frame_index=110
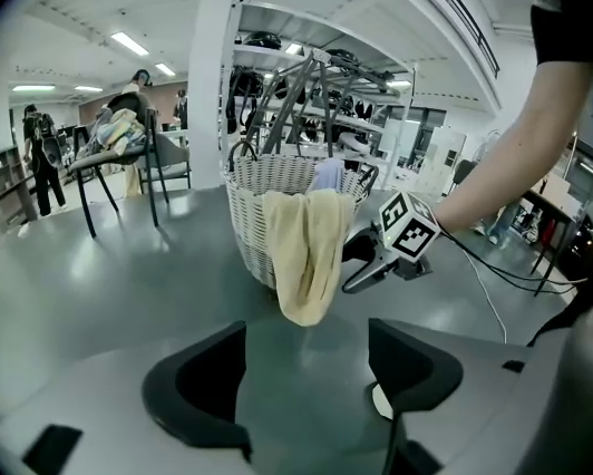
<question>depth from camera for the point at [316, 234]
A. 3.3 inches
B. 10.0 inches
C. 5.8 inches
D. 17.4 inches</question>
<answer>B</answer>
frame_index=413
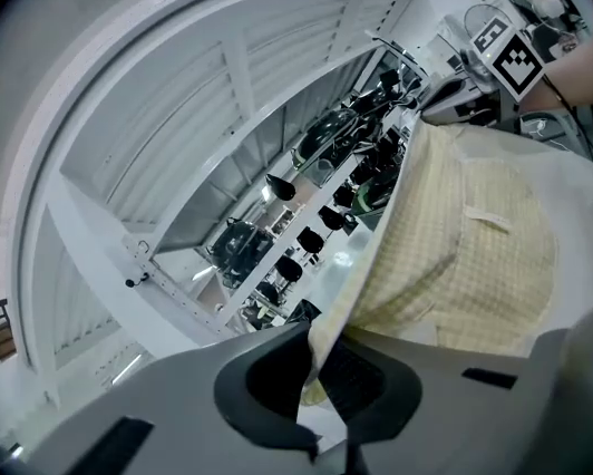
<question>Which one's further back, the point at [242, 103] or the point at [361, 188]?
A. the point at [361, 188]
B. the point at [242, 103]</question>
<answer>B</answer>
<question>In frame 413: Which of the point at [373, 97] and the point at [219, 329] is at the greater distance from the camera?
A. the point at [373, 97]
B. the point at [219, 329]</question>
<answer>A</answer>
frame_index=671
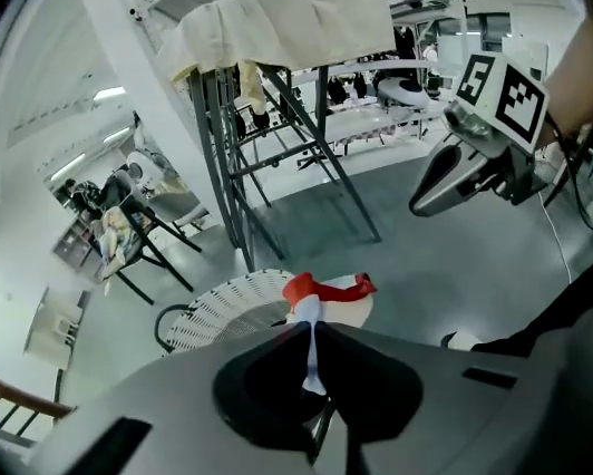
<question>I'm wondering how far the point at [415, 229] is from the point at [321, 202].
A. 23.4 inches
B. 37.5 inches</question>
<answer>A</answer>
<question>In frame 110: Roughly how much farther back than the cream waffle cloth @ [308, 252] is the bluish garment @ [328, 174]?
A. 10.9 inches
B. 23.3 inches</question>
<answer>A</answer>
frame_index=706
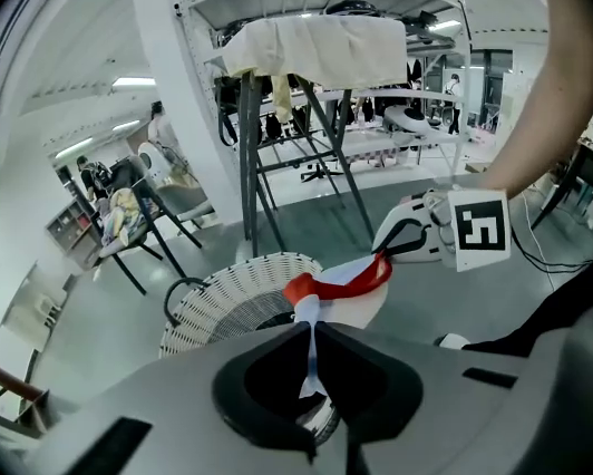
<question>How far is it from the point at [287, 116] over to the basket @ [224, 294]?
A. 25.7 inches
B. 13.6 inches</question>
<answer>A</answer>
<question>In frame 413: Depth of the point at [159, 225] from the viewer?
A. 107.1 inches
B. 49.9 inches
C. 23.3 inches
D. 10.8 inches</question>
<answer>C</answer>
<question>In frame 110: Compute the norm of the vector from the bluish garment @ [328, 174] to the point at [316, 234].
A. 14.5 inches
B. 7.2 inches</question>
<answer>A</answer>
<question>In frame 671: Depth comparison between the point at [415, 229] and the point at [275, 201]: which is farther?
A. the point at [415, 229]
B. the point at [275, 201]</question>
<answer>B</answer>
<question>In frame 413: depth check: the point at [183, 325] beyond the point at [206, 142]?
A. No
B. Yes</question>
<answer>A</answer>
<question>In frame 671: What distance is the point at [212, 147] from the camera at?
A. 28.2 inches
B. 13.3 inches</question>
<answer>B</answer>
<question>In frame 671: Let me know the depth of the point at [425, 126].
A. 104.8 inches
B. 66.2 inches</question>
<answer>B</answer>
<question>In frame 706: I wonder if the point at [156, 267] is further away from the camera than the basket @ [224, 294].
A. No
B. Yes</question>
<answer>B</answer>
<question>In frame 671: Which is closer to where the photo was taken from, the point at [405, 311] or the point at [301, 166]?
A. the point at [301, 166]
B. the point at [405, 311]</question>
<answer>B</answer>
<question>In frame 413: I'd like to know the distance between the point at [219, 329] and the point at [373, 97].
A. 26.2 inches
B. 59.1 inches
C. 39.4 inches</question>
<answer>B</answer>
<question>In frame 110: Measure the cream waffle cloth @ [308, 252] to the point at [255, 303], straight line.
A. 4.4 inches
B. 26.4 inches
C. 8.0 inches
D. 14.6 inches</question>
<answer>D</answer>
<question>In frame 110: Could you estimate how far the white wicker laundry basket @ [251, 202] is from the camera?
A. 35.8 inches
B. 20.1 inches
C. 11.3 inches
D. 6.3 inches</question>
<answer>C</answer>
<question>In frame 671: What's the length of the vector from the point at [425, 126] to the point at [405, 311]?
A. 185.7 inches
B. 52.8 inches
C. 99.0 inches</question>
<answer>C</answer>
